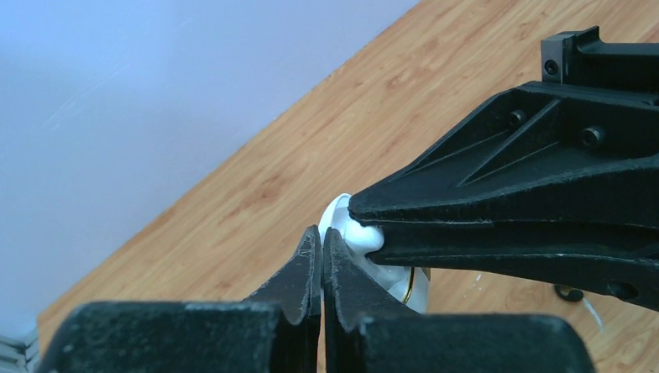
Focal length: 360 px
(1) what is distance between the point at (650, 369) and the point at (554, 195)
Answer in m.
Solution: 0.332 m.
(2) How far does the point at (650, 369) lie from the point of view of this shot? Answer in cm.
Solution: 30.5 cm.
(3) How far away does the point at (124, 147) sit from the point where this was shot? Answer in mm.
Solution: 585 mm.
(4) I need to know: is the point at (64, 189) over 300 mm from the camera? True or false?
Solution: True.
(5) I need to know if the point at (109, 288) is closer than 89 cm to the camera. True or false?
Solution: True.
